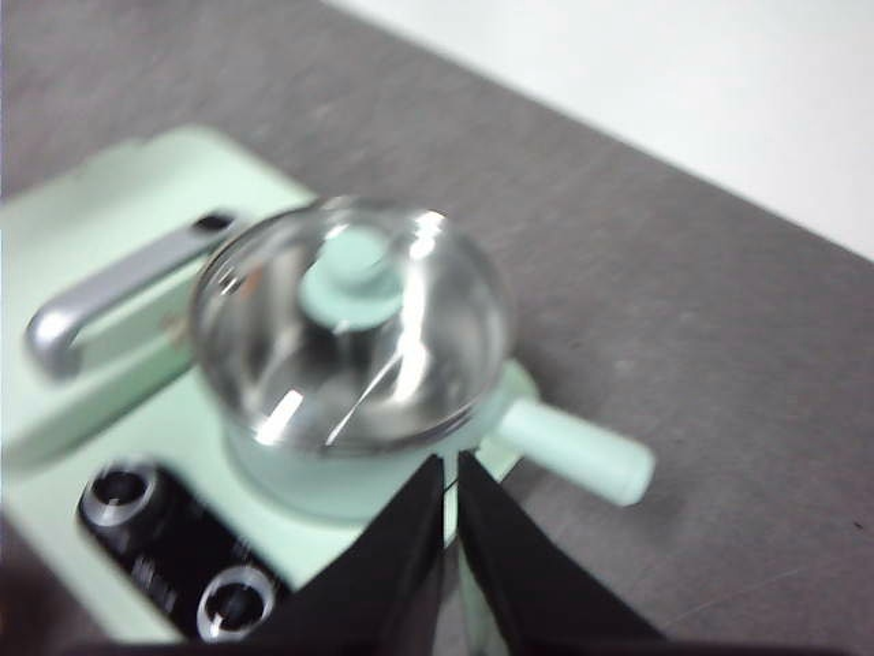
Input: The lid located at (350, 320) width in cm?
Output: 15.1
Input: Can you tell how far the lid located at (350, 320) is from the camera in cm?
Output: 27.9
